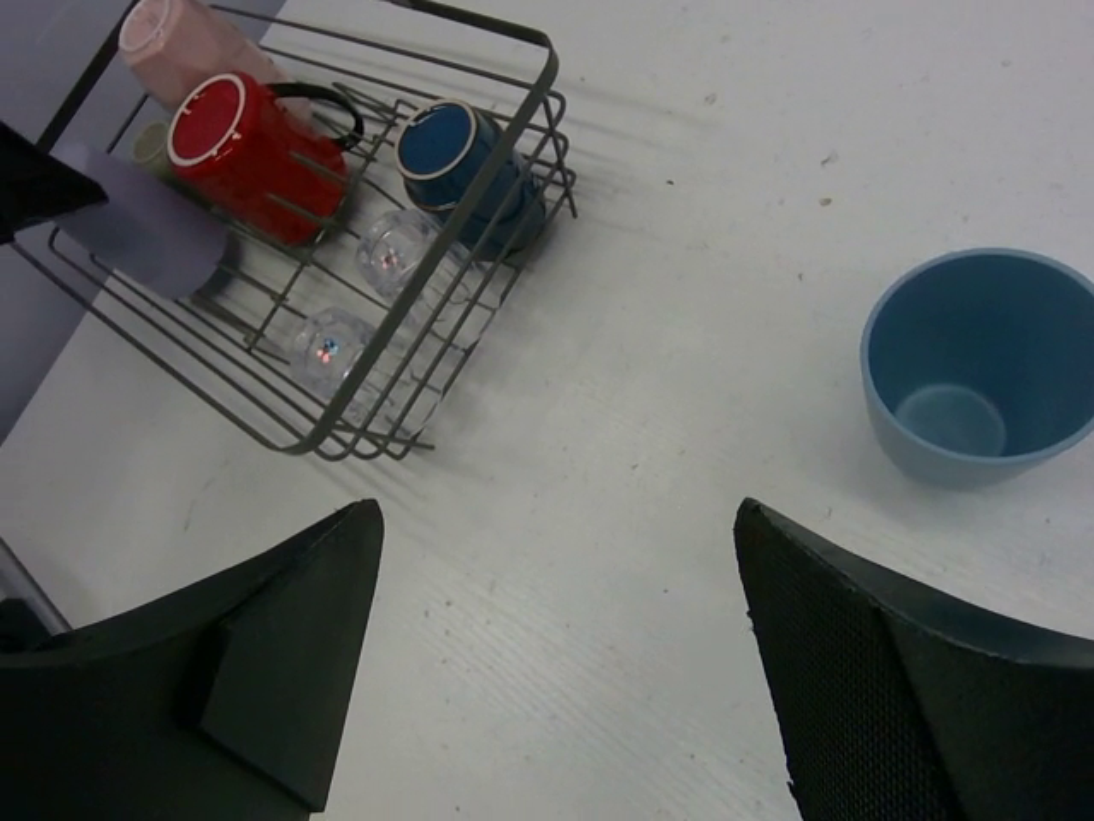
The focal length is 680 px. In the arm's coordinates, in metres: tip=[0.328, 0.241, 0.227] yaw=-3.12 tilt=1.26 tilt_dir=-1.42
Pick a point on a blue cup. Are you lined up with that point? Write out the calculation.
Blue cup: pixel (978, 342)
Where the gripper would land if it went straight down: (720, 594)
Offset right in the image ~ 0.124 m
Offset up in the image ~ 0.095 m
Image right, in the arm's axes = (cos(yaw), sin(yaw)) = (cos(-3.12), sin(-3.12)) = (-1.000, -0.022)
Image up, in the arm's axes = (-sin(yaw), cos(yaw)) = (0.022, -1.000)
Move = offset right * image right + offset up * image up = 0.124 * (-1.000, -0.022) + 0.095 * (0.022, -1.000) = (-0.122, -0.098) m
Goal = tip + move = (0.328, 0.241) + (-0.122, -0.098) = (0.206, 0.143) m
Length of the move = sqrt((-0.122)**2 + (-0.098)**2) = 0.156 m
Lined up (within 0.02 m)? 0.156 >= 0.02, so no
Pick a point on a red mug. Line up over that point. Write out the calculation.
Red mug: pixel (260, 163)
Where the gripper would land if it went straight down: (720, 594)
Offset right in the image ~ -0.255 m
Offset up in the image ~ 0.272 m
Image right, in the arm's axes = (cos(yaw), sin(yaw)) = (cos(-3.12), sin(-3.12)) = (-1.000, -0.022)
Image up, in the arm's axes = (-sin(yaw), cos(yaw)) = (0.022, -1.000)
Move = offset right * image right + offset up * image up = -0.255 * (-1.000, -0.022) + 0.272 * (0.022, -1.000) = (0.261, -0.266) m
Goal = tip + move = (0.328, 0.241) + (0.261, -0.266) = (0.589, -0.025) m
Length of the move = sqrt(0.261**2 + (-0.266)**2) = 0.373 m
Lined up already (within 0.02 m)? 0.373 >= 0.02, so no
